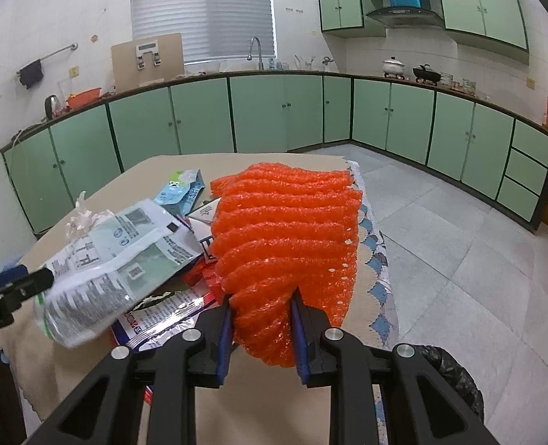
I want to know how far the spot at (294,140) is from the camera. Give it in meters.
2.036 m
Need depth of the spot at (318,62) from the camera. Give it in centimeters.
228.3 cm
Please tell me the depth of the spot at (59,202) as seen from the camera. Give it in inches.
45.1 in
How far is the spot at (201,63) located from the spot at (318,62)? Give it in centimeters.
136.3 cm
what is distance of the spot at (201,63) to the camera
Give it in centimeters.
170.7 cm
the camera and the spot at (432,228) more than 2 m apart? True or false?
false
